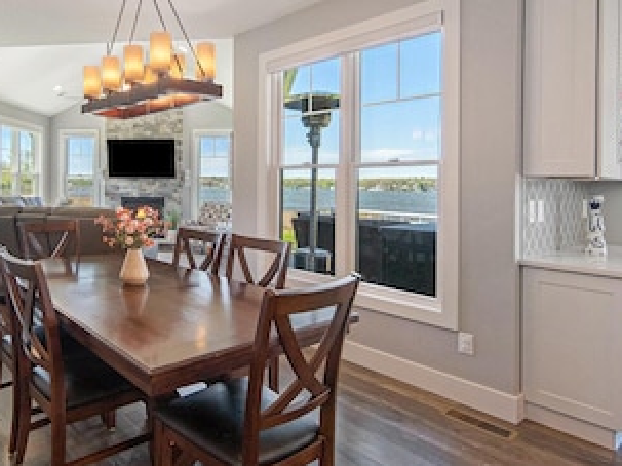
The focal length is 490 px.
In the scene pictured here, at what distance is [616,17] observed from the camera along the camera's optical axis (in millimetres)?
2943

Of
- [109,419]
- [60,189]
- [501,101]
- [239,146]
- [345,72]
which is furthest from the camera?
[60,189]

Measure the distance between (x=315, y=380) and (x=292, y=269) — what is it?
2.40 meters

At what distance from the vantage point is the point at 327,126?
147 inches

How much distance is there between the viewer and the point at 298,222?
13.3 feet

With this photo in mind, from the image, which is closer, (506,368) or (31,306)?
(31,306)

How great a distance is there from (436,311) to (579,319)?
665mm

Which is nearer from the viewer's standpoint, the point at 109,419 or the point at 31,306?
the point at 31,306

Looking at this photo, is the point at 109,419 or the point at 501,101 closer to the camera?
the point at 109,419

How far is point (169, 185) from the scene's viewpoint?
8.76 m

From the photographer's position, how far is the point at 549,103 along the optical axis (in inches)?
114

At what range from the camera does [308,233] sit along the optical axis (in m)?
3.98

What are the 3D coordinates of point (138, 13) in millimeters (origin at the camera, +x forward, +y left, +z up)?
(3499, 1369, 1746)

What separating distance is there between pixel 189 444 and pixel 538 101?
2.46 m

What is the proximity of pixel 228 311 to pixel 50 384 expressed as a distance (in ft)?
2.46

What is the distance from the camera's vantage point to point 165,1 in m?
3.40

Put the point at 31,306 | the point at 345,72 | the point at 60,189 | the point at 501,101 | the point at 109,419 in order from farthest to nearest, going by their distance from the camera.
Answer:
1. the point at 60,189
2. the point at 345,72
3. the point at 501,101
4. the point at 109,419
5. the point at 31,306

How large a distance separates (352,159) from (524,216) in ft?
3.51

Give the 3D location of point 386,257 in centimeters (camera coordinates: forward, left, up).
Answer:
(353, -43, -14)

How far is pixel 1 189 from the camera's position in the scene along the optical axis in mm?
7043

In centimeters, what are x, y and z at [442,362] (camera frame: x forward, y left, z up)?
(323, -68, -73)

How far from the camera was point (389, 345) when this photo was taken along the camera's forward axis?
3431mm

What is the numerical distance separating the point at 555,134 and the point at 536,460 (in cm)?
158
